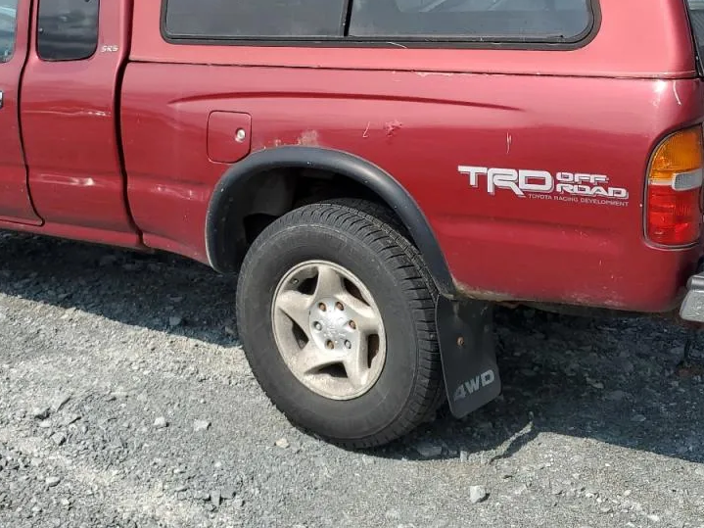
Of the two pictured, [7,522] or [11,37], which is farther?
[11,37]

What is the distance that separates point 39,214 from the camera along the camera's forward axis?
4.73 m

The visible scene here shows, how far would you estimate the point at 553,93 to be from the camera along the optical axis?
10.3 feet

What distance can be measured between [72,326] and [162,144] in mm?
1492

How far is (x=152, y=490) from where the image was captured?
142 inches

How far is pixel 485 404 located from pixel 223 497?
107 cm

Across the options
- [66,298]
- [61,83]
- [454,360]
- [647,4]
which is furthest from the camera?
[66,298]

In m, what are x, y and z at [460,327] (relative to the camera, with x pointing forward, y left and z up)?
(3.64, -0.39, -0.22)

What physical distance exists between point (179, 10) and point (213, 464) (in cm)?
185

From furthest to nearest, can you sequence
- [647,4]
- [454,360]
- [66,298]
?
[66,298] > [454,360] > [647,4]

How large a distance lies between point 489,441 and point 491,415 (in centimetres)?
20

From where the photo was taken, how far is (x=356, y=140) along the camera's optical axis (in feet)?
11.6

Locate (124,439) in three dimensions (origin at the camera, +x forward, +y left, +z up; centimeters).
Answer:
(399, 89, -68)

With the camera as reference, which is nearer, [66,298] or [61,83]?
[61,83]

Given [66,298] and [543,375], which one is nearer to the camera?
[543,375]

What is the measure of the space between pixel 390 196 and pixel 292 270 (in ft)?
1.79

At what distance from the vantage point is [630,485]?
3585 mm

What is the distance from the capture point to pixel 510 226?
3287 millimetres

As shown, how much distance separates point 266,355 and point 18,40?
1.99m

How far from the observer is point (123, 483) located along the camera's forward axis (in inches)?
144

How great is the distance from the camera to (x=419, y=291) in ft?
11.6

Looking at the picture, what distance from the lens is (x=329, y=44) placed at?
369cm

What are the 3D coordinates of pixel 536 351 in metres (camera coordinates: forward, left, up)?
(4.67, -0.83, -0.39)
